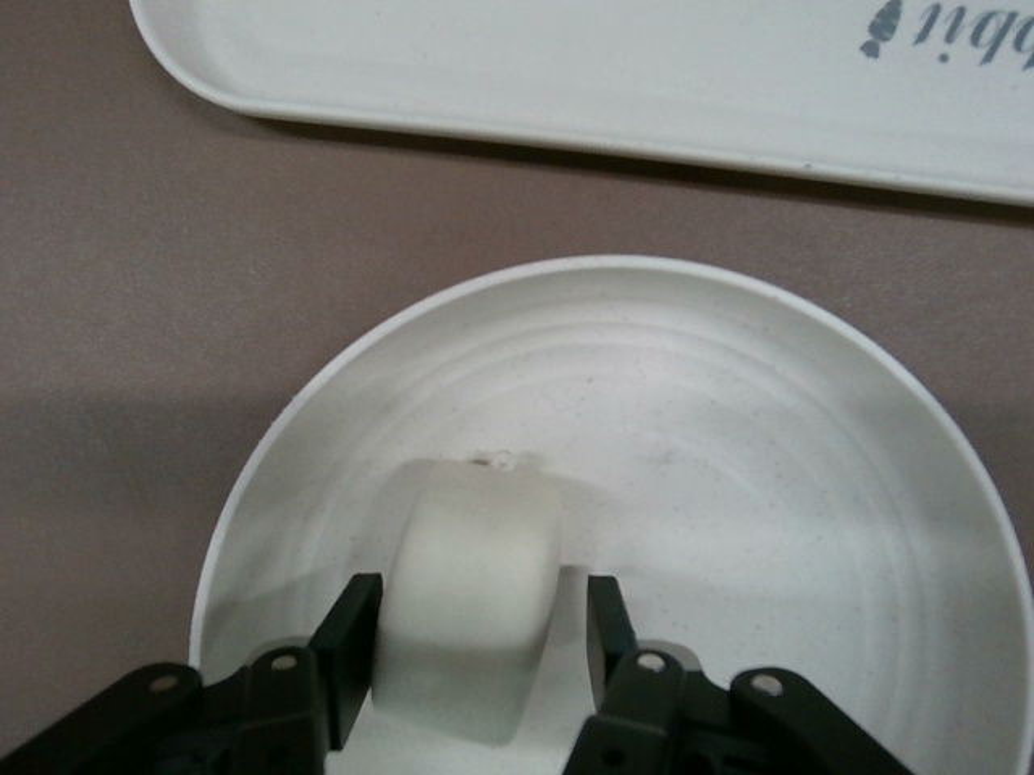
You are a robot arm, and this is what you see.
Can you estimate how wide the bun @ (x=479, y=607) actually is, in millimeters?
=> 37 millimeters
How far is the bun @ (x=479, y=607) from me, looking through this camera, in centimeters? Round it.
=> 13 centimeters
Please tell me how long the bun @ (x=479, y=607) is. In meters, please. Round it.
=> 0.06 meters
